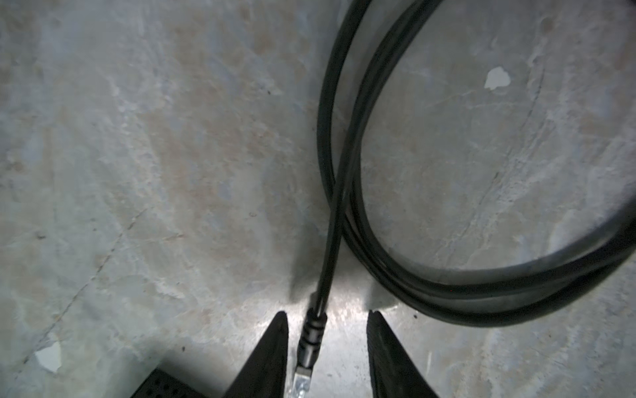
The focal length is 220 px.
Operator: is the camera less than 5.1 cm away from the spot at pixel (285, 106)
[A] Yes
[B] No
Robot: B
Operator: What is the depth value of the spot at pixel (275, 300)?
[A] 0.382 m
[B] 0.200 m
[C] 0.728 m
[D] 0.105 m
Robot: D
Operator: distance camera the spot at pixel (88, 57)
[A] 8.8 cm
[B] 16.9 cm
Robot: A
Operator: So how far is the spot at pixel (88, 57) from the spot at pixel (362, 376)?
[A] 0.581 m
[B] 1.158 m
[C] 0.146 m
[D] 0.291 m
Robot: C
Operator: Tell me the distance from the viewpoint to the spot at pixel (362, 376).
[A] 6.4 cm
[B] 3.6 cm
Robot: A
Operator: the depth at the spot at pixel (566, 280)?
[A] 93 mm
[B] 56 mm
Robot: A
